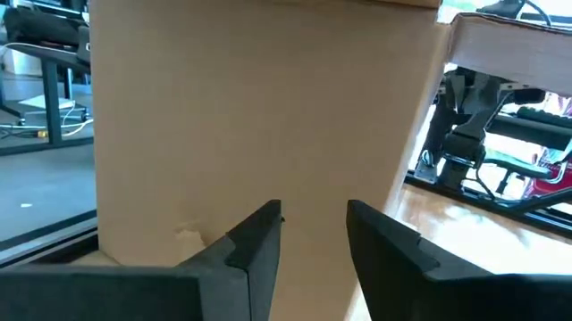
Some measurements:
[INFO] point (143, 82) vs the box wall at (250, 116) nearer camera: the box wall at (250, 116)
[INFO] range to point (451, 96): 50.1 centimetres
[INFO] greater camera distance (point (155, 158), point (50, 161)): point (50, 161)
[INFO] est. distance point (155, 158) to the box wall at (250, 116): 9.6 centimetres
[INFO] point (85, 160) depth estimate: 208.1 centimetres
